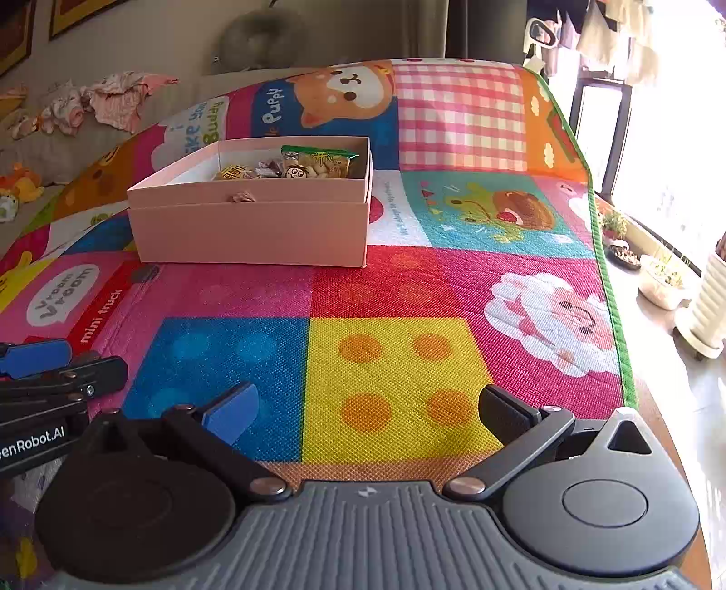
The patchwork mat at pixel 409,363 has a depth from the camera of 7.2 in.
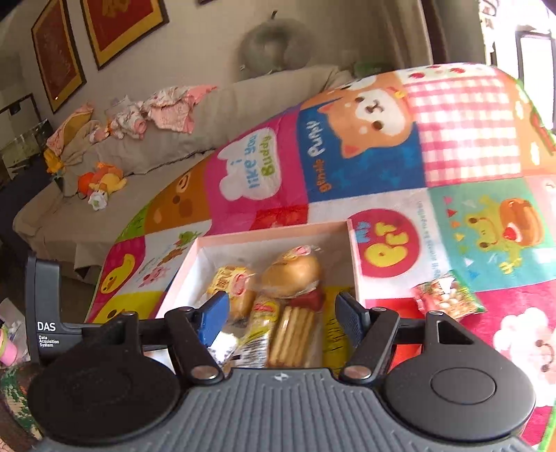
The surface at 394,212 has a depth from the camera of 14.4 in.
